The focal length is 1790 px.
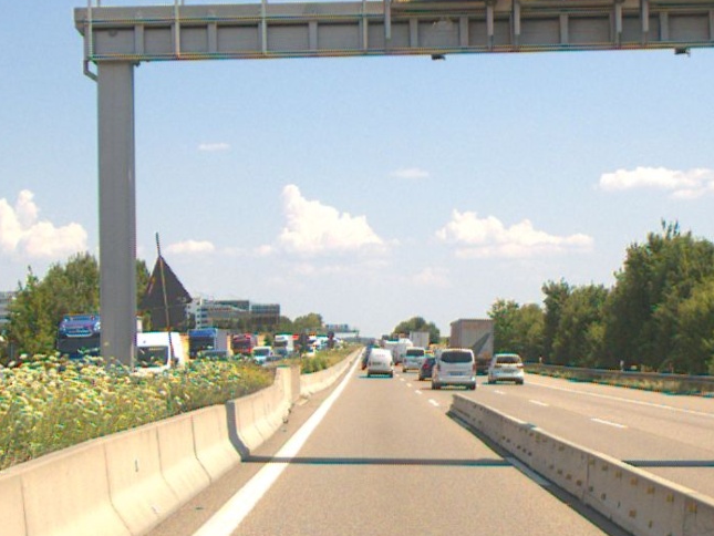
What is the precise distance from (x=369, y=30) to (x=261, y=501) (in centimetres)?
977

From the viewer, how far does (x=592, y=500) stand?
18905 millimetres

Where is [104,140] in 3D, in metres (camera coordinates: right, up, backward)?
(-3.76, 1.80, -26.86)

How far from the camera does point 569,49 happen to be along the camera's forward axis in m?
26.8

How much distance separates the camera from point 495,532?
52.0 feet

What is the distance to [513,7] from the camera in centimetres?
2679

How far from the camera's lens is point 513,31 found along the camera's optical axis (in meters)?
26.9

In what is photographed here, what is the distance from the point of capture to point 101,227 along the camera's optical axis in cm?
2681

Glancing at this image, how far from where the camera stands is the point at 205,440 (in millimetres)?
22386

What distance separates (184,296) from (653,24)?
48.3ft

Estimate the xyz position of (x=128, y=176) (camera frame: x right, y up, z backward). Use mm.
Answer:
(-3398, 1297, -26931)

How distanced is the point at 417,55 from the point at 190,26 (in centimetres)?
340

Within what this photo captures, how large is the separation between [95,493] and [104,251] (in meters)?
13.5

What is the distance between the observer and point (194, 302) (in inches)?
1520

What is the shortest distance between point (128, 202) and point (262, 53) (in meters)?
2.89

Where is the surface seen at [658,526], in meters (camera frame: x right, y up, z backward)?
(2.51, -2.05, -14.76)

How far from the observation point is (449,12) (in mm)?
26830
